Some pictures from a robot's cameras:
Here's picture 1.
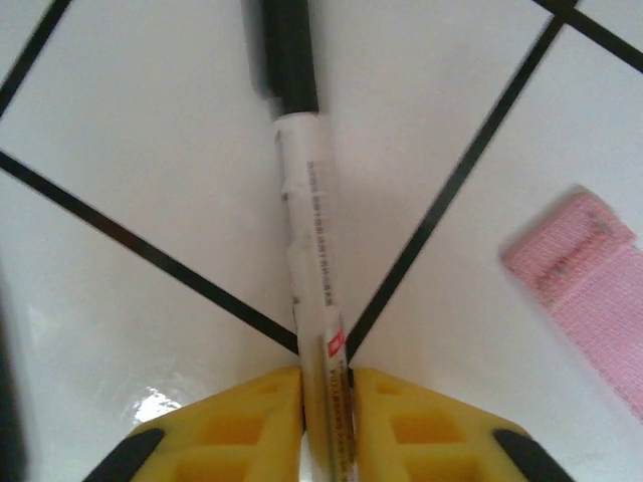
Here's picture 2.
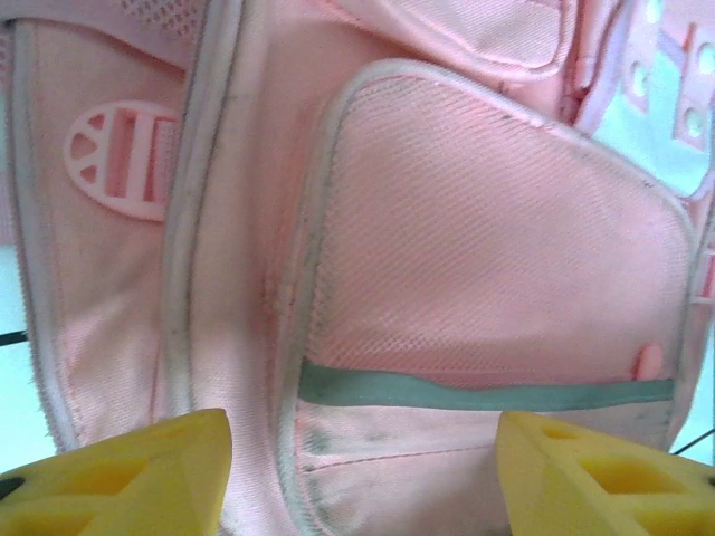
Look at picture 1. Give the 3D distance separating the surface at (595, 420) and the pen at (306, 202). I'd say 8.8 cm.
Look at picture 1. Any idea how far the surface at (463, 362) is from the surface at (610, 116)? Roughly 6.8 cm in a straight line.
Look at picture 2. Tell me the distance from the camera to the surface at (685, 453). About 36.5 cm from the camera.
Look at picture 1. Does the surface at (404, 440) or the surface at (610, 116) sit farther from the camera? That's the surface at (610, 116).
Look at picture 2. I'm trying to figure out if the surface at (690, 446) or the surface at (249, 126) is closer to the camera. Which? That's the surface at (249, 126).
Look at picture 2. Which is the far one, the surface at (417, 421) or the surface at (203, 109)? The surface at (417, 421) is deeper.
